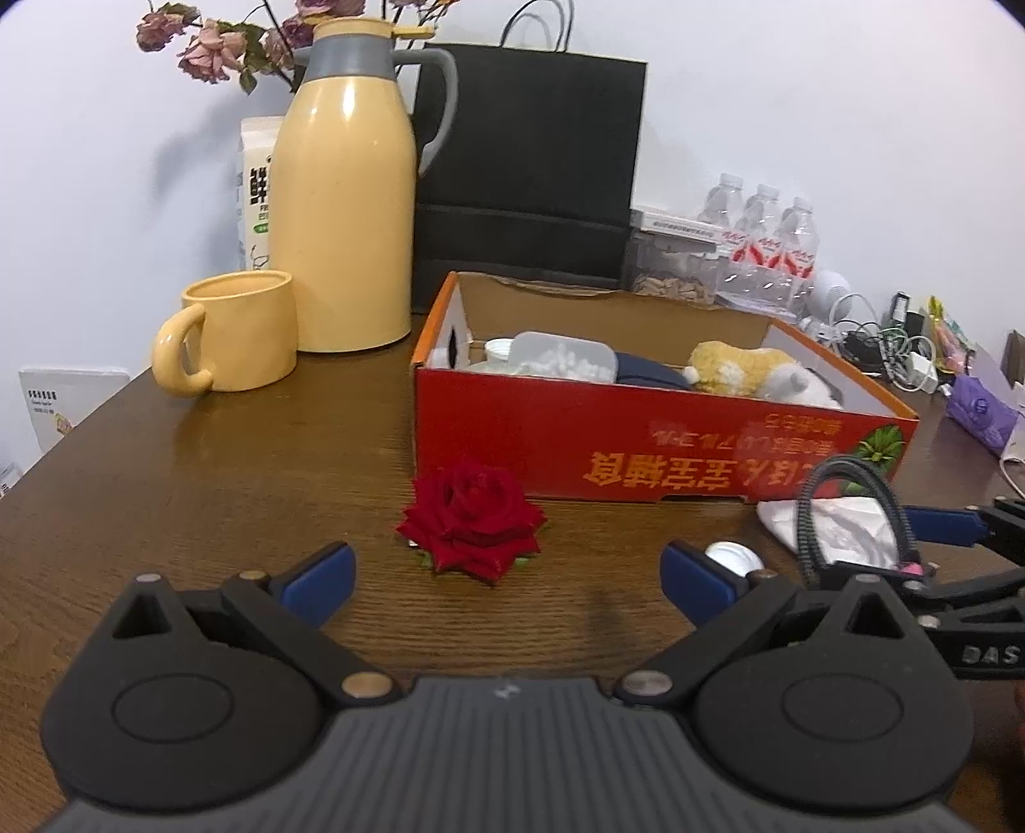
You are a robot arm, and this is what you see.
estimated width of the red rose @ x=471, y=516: 6 centimetres
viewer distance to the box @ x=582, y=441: 23 centimetres
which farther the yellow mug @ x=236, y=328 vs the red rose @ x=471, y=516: The yellow mug
